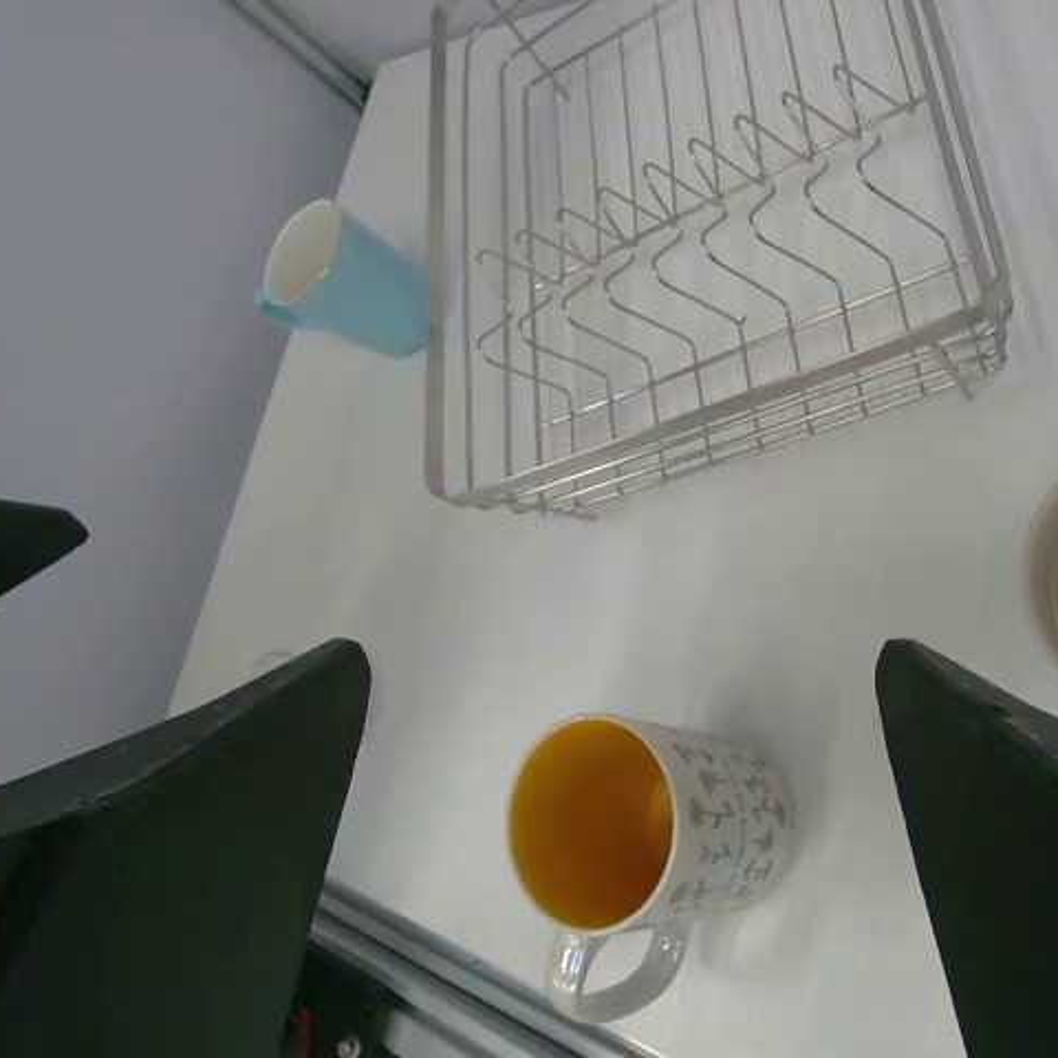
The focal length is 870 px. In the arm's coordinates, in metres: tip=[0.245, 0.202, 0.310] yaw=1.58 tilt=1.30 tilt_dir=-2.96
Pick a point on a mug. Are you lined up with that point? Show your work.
Mug: pixel (653, 827)
Where the gripper would land if lowered vertically: (981, 790)
Offset right in the image ≈ -0.162 m
Offset up in the image ≈ -0.012 m
Image right, in the arm's axes = (cos(yaw), sin(yaw)) = (cos(1.58), sin(1.58)) = (-0.009, 1.000)
Image up, in the arm's axes = (-sin(yaw), cos(yaw)) = (-1.000, -0.009)
Move = offset right × image right + offset up × image up = -0.162 × (-0.009, 1.000) + (-0.012) × (-1.000, -0.009) = (0.013, -0.162) m
Target = tip + move = (0.245, 0.202) + (0.013, -0.162) = (0.258, 0.040) m
Length of the move = √(0.013² + (-0.162)²) = 0.163 m
Lined up (within 0.02 m)? 0.163 ≥ 0.02, so no
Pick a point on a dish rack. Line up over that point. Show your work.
Dish rack: pixel (717, 247)
Where the gripper would land if lowered vertically: (981, 790)
Offset right in the image ≈ -0.111 m
Offset up in the image ≈ 0.335 m
Image right, in the arm's axes = (cos(yaw), sin(yaw)) = (cos(1.58), sin(1.58)) = (-0.009, 1.000)
Image up, in the arm's axes = (-sin(yaw), cos(yaw)) = (-1.000, -0.009)
Move = offset right × image right + offset up × image up = -0.111 × (-0.009, 1.000) + 0.335 × (-1.000, -0.009) = (-0.334, -0.114) m
Target = tip + move = (0.245, 0.202) + (-0.334, -0.114) = (-0.089, 0.088) m
Length of the move = √((-0.334)² + (-0.114)²) = 0.353 m
Already lined up (within 0.02 m)? 0.353 ≥ 0.02, so no
